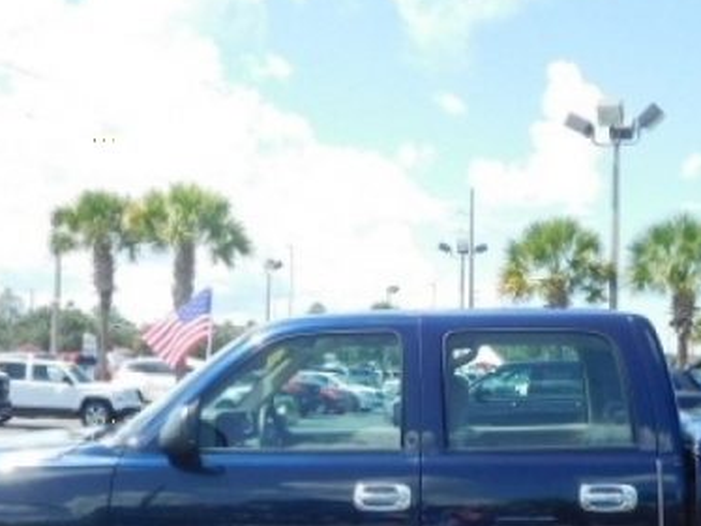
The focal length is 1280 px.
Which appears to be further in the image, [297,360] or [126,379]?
[126,379]

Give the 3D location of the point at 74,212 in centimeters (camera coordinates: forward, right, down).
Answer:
(4514, -944, -170)

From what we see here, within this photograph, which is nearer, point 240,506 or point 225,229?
point 240,506

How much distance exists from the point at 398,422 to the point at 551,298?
30.9 m

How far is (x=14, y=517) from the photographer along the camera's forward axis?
543cm

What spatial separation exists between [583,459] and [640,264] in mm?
32638

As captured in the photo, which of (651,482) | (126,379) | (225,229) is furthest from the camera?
(225,229)

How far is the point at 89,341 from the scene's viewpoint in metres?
68.9

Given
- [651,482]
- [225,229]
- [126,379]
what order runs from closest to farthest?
[651,482], [126,379], [225,229]

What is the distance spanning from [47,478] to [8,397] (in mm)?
18778

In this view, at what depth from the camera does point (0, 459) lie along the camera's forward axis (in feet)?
18.4

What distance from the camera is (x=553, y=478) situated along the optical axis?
512 centimetres

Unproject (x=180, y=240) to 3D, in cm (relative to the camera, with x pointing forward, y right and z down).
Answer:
(4351, -562, -73)

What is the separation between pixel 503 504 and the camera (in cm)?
513

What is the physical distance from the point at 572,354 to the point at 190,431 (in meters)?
1.65

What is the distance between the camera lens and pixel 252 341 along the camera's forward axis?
18.3 feet

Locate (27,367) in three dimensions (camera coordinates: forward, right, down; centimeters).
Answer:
(2866, -703, 232)

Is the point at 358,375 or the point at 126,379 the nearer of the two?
the point at 358,375

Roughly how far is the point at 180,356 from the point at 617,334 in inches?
649

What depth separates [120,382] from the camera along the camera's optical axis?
30.7 meters

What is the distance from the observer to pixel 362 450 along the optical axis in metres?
5.34

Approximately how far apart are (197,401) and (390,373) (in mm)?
820

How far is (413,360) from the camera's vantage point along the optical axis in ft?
17.9
